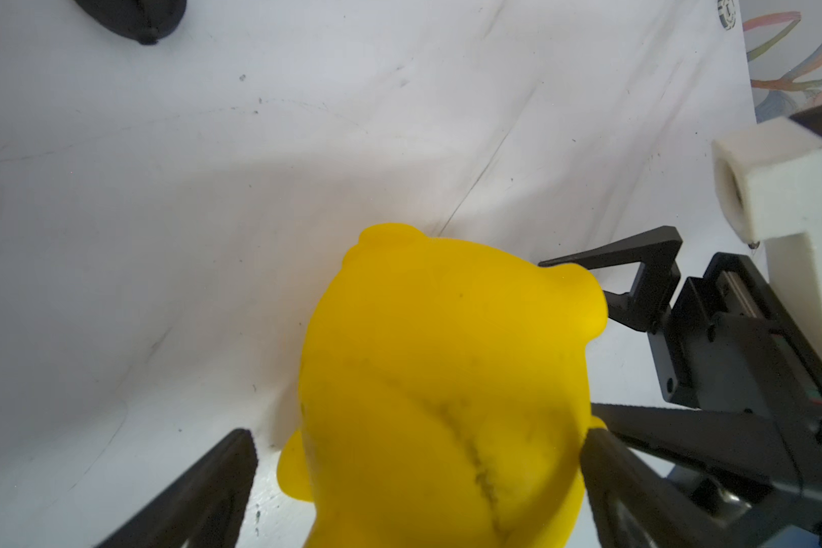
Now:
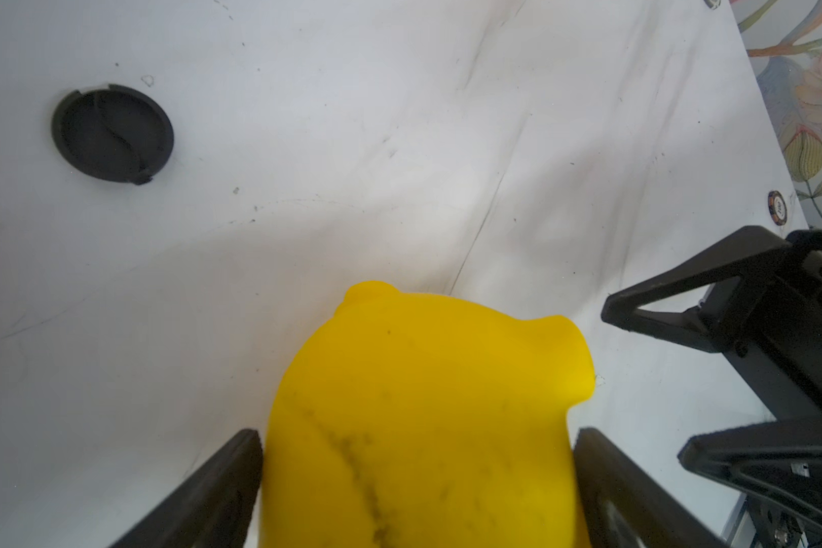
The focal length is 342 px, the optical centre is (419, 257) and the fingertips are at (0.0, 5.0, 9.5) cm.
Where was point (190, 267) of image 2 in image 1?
[184, 140]
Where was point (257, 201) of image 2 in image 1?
[262, 93]
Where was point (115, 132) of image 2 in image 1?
out of view
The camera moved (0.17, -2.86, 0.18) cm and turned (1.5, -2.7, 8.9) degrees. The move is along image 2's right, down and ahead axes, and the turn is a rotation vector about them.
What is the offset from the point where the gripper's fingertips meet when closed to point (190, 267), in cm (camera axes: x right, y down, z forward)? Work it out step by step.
In image 1: (184, 140)
Lens distortion: small, but non-square pixels can throw off triangulation
Depth ≈ 13.9 cm
Right of the camera = (x − centre x) × depth ÷ focal length = (190 − 419) × 13.9 ÷ 342 = -9.3 cm
Down from the camera = (y − centre y) × depth ÷ focal length = (267 − 257) × 13.9 ÷ 342 = 0.4 cm
From the fingertips = (right, down, depth) − fingertips = (-9.3, 0.4, 13.9) − (0.0, 5.0, 9.5) = (-9.3, -4.6, 4.4) cm
Between the fingers? no
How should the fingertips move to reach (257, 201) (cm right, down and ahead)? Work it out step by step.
In image 1: (262, 93)
Lens distortion: small, but non-square pixels can throw off triangulation
Depth ≈ 15.3 cm
Right of the camera = (x − centre x) × depth ÷ focal length = (257 − 419) × 15.3 ÷ 342 = -7.2 cm
Down from the camera = (y − centre y) × depth ÷ focal length = (201 − 257) × 15.3 ÷ 342 = -2.5 cm
From the fingertips = (right, down, depth) − fingertips = (-7.2, -2.5, 15.3) − (0.0, 5.0, 9.5) = (-7.2, -7.5, 5.8) cm
Between the fingers? no
